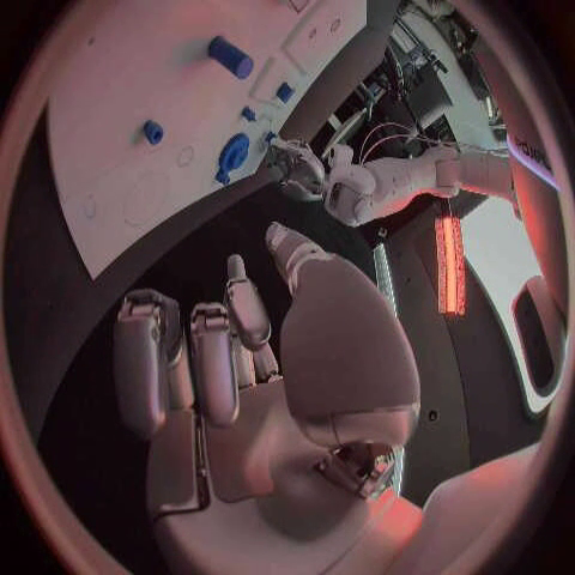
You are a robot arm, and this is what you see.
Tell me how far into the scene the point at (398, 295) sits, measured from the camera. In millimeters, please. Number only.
1702
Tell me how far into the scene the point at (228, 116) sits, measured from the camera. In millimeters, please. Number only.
157
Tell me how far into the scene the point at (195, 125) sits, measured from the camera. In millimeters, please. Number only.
127
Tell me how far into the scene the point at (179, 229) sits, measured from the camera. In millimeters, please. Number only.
268
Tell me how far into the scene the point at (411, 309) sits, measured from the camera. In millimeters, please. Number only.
1468
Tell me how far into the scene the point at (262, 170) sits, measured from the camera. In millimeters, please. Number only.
436
